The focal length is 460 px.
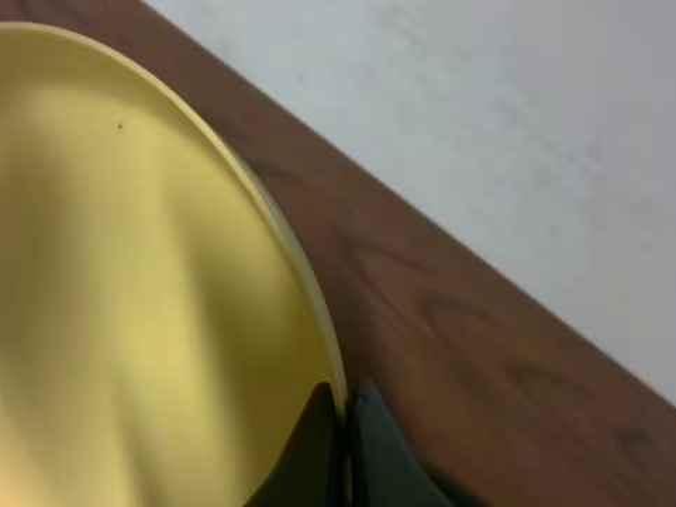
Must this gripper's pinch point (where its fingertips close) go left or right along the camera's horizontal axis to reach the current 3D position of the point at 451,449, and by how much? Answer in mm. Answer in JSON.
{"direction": "right", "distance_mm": 90}

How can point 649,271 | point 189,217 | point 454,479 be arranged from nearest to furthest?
point 189,217
point 454,479
point 649,271

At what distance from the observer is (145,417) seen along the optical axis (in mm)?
115

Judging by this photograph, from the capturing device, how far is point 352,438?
71mm

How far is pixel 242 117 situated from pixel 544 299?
1.224 feet

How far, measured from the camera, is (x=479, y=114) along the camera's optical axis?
0.409m

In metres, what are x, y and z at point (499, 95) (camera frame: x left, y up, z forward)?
(-0.138, 0.136, 0.392)

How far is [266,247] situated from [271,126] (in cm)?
40.2

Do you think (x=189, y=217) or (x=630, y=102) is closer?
(x=189, y=217)

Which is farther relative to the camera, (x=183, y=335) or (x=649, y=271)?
(x=649, y=271)

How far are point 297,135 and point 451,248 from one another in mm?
201

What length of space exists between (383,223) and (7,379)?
1.213 ft

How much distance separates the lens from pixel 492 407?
15.67 inches

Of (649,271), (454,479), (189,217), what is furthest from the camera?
(649,271)

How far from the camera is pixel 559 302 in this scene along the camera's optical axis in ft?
1.618

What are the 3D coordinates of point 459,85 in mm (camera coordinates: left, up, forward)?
(-107, 148, 400)

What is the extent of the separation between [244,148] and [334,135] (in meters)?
0.102

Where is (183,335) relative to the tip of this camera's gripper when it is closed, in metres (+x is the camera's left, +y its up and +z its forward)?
(0.035, 0.015, 0.013)

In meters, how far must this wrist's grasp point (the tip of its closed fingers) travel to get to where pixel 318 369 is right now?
0.011

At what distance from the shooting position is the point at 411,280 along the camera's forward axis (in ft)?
1.437

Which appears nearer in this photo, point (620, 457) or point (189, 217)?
point (189, 217)

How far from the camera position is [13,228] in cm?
12.3

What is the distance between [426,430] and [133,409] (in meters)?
0.287

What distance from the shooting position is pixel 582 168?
400 millimetres

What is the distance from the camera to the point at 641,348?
1.587 ft

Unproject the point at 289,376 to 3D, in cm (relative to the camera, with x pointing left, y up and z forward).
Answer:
(1.1, -2.8, 10.2)

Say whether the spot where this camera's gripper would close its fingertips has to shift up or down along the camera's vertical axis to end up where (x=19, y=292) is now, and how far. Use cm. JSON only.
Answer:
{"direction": "up", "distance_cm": 2.4}
